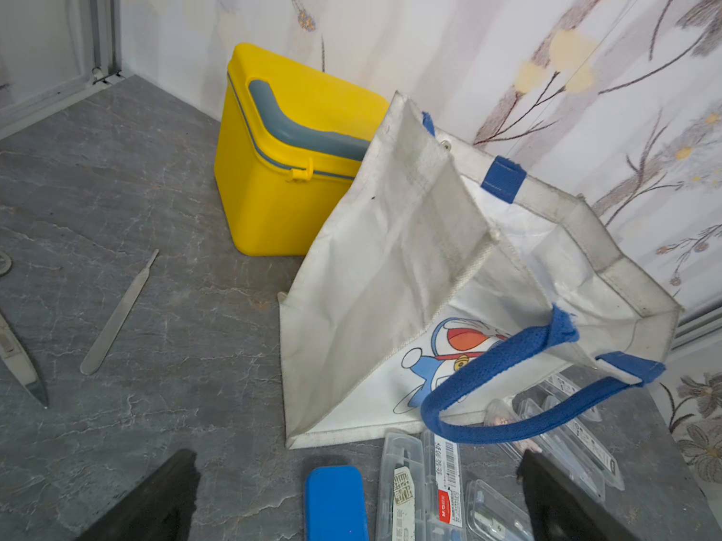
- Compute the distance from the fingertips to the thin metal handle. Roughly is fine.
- 26cm
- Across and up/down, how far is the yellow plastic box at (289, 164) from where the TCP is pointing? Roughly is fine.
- 6cm to the left, 5cm up
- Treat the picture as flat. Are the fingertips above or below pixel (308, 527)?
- above
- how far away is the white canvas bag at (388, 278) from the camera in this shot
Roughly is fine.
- 21cm
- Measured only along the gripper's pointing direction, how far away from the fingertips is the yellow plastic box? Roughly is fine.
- 23cm
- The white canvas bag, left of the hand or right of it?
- right
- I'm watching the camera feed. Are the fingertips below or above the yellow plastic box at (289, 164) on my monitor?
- below
